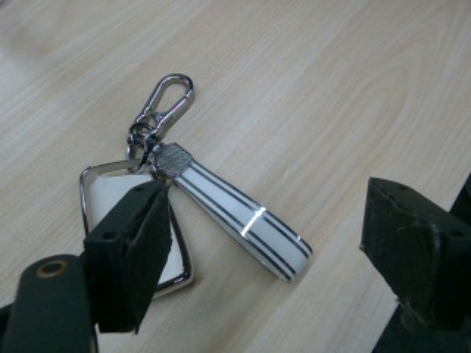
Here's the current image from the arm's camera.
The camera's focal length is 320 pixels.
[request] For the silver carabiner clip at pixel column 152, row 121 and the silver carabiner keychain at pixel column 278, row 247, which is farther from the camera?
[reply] The silver carabiner clip is the more distant one.
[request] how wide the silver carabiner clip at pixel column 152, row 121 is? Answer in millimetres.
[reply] Roughly 19 mm.
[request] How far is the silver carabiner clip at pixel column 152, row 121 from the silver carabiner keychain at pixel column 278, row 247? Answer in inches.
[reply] It's about 3.9 in.
